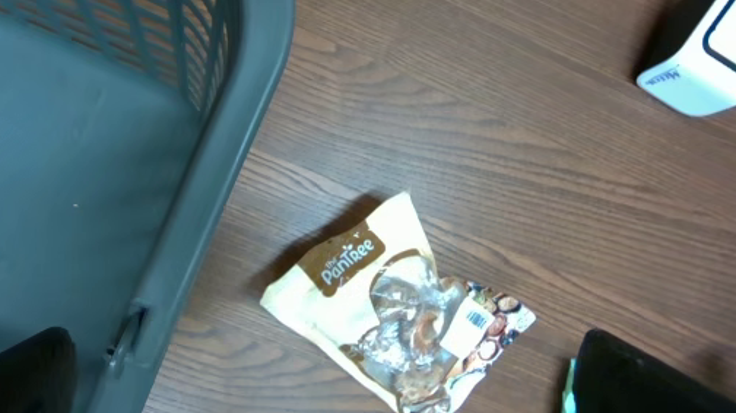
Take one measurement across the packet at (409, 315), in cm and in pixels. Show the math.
Physical span ≈ 19.5 cm
Edge pixels: (325, 241), (481, 378)
Span in pixels = √((481 - 325)² + (378 - 241)²) = 208 px
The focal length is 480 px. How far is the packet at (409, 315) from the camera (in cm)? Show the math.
Distance = focal length × physical span / span in pixels = 480 × 19.5 / 208 = 45.0 cm
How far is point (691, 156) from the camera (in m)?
0.511
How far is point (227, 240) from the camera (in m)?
0.424
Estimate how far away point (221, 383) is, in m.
0.416
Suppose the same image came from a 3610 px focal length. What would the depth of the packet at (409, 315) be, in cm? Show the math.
Distance = focal length × physical span / span in pixels = 3610 × 19.5 / 208 = 338.4 cm
